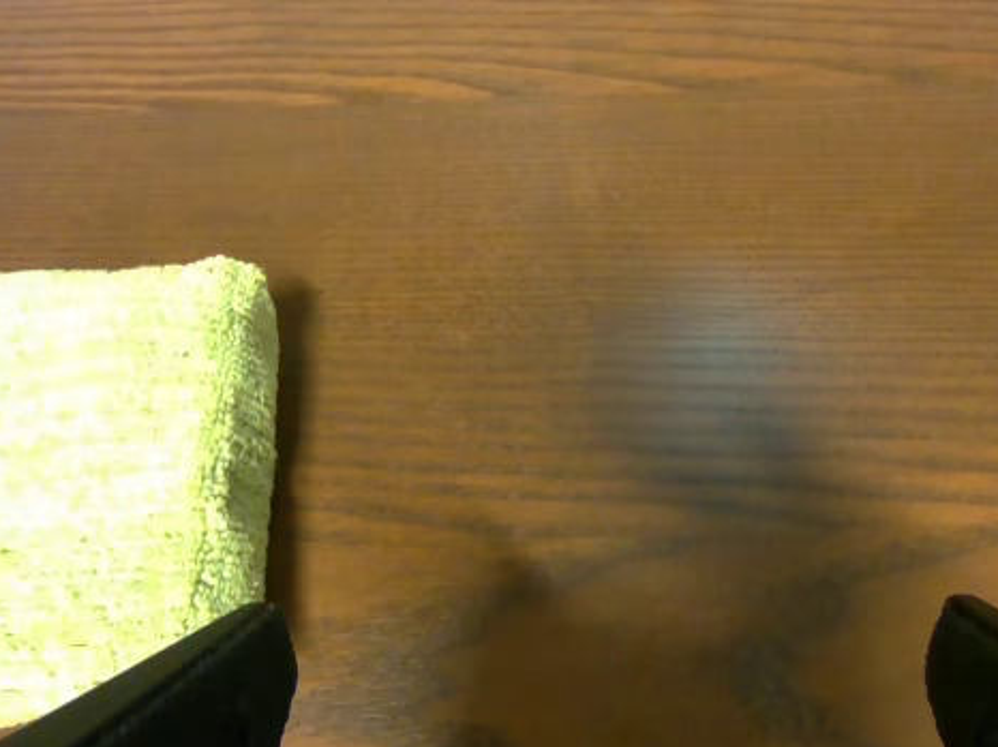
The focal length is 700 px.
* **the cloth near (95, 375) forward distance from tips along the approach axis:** 8.3 centimeters
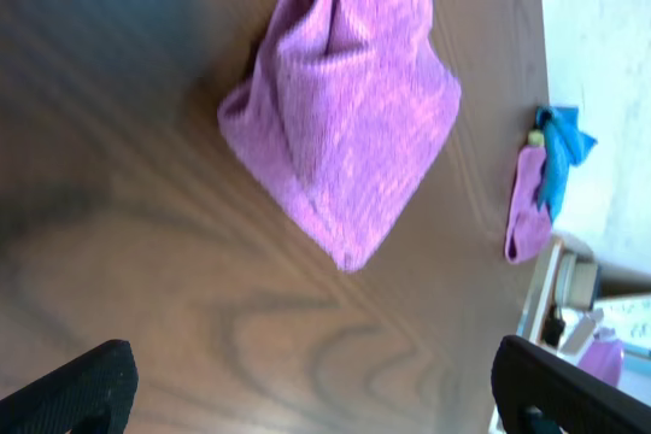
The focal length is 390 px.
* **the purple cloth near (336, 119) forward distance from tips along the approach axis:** 9.7 centimeters
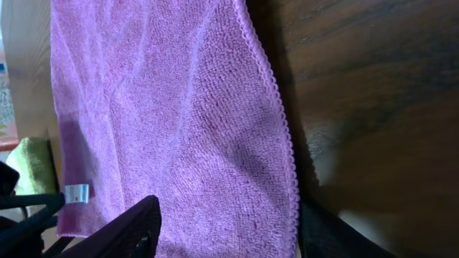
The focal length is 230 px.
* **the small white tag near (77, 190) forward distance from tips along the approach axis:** 14.2 centimeters
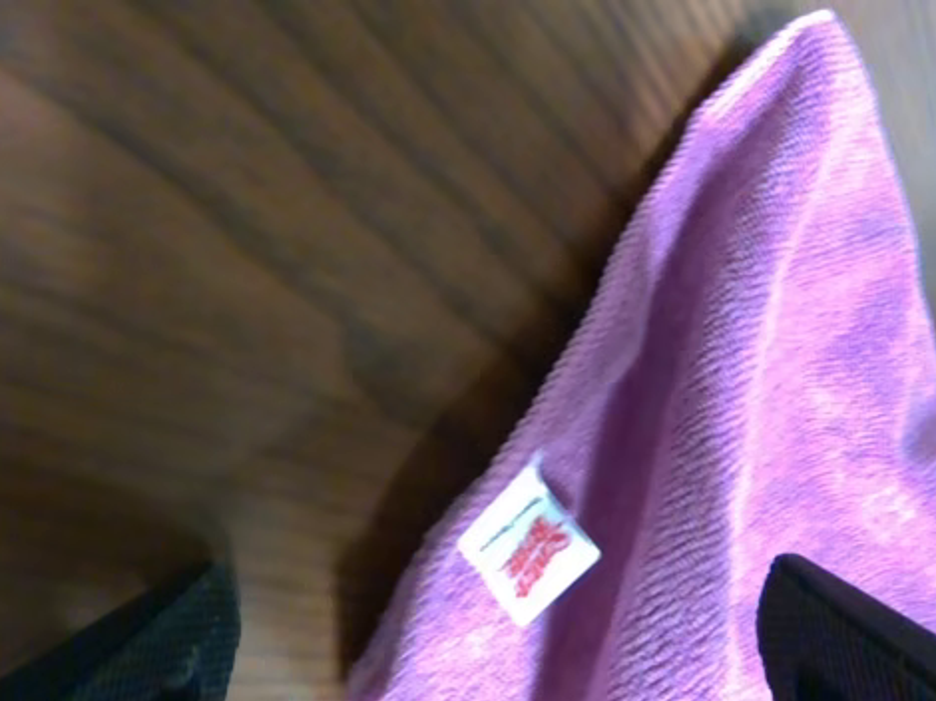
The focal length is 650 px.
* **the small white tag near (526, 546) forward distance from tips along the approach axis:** 3.1 centimeters
